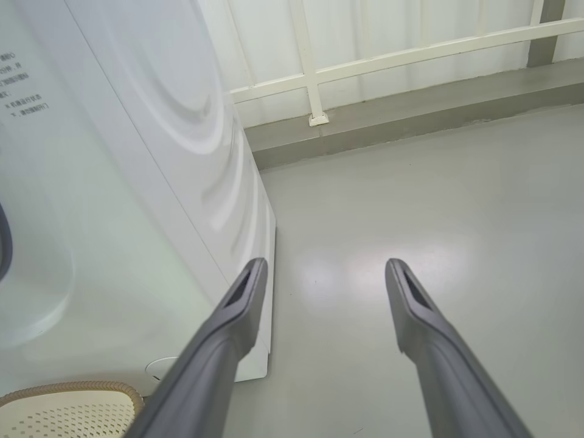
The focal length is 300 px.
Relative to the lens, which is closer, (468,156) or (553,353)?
(553,353)

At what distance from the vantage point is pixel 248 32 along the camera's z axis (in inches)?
36.77

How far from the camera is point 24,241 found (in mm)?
312

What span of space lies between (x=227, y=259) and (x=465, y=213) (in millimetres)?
536

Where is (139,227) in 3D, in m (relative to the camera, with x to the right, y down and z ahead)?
(-0.135, 0.007, 0.275)

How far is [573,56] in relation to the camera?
98.7 centimetres

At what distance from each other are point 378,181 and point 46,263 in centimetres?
72.0

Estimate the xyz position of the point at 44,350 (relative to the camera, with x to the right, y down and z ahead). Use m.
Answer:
(-0.323, 0.172, 0.404)

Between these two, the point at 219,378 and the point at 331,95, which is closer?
the point at 219,378

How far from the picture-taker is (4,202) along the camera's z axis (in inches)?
11.14

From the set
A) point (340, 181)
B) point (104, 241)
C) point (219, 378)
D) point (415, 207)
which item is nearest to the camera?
point (219, 378)

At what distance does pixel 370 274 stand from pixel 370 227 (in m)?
0.140

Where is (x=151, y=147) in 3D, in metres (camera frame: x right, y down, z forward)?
(-0.131, -0.067, 0.290)

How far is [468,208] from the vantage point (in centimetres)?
65.5

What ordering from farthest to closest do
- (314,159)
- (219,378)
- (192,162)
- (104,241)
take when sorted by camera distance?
(314,159) > (192,162) > (104,241) > (219,378)

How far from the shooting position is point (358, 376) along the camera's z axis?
457mm

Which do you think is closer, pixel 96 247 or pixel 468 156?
pixel 96 247

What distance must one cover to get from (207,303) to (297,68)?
0.885 metres

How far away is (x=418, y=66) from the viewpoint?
3.463ft

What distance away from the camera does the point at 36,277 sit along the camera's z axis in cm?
34.4

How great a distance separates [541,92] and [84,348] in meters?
1.285

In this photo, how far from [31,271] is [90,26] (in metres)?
0.263

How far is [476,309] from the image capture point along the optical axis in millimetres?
481
